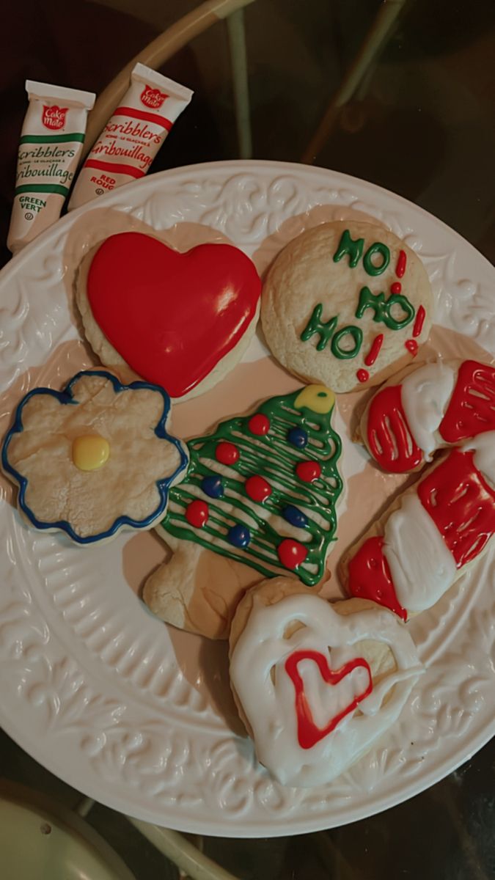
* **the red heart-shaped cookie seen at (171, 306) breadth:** 2.5 inches
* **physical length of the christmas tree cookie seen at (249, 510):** 4.3 inches
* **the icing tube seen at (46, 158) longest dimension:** 2.8 inches
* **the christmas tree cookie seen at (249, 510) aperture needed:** 2.5 inches
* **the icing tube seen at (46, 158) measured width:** 1.0 inches
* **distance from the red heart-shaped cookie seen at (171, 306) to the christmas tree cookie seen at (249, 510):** 3.3 inches
